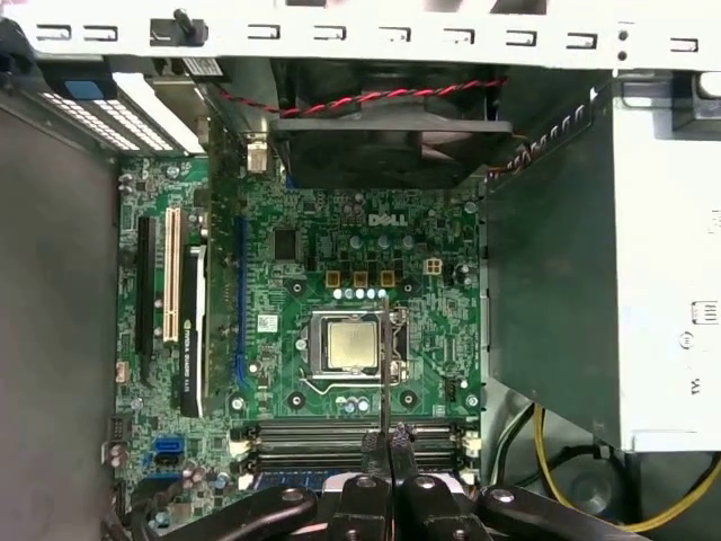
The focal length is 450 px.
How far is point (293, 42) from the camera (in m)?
0.149
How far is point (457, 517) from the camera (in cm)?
9.0
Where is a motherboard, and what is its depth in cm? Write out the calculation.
Location: (256, 281)
Endpoints: (118, 323), (479, 341)
Span in pixels = sqrt((479 - 118)^2 + (341 - 323)^2) = 361 px
Actual span: about 24.4 cm
Distance from the camera = focal length * actual span / span in pixels = 450 * 24.4 / 361 = 30.4 cm
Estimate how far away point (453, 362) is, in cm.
30.5
